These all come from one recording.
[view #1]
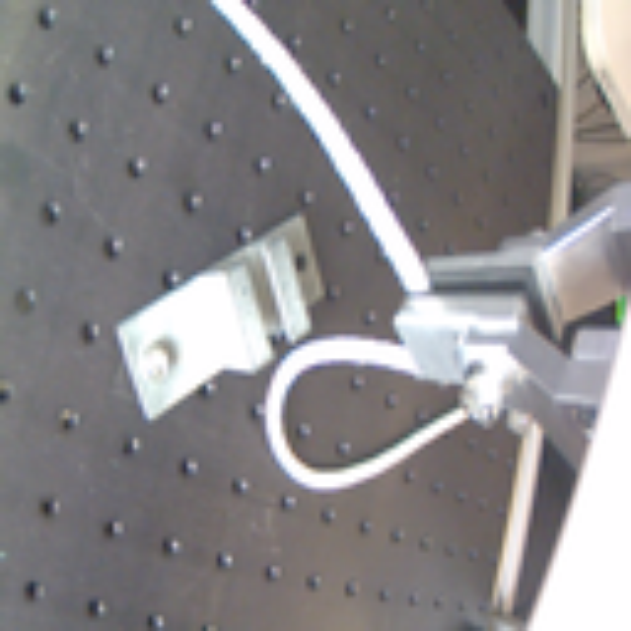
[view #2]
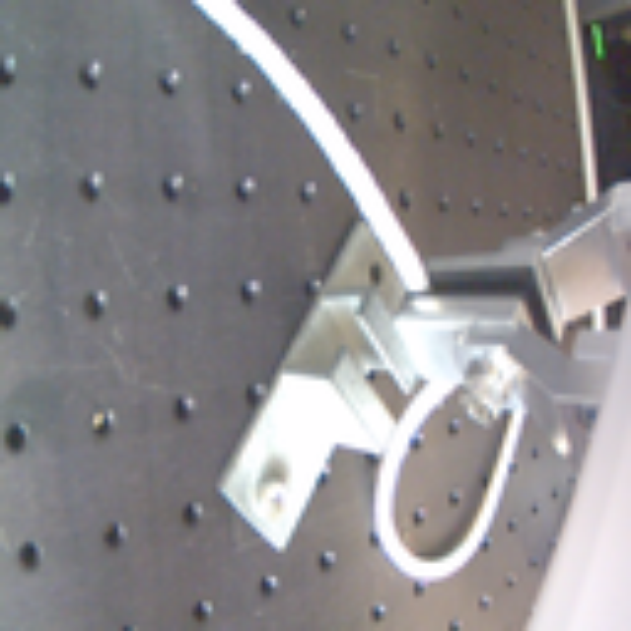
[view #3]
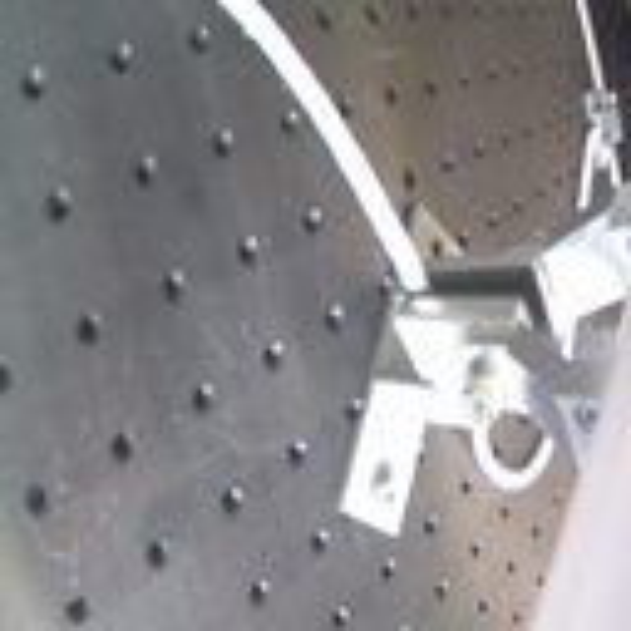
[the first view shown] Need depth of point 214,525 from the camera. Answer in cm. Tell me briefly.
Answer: It's roughly 20.1 cm from the lens.
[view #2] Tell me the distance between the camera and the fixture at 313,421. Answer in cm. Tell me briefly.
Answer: Looks like 17.1 cm.
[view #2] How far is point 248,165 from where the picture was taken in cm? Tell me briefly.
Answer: It's about 16.3 cm away.
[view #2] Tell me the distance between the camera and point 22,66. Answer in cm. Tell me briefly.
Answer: Approximately 12.1 cm.
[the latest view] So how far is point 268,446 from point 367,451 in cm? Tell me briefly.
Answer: My estimate is 3.7 cm.
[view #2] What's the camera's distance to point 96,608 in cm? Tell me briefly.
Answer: I'd say 13.0 cm.
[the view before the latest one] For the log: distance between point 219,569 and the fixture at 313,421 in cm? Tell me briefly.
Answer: About 4.8 cm apart.
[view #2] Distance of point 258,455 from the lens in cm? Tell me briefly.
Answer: About 15.9 cm from the camera.
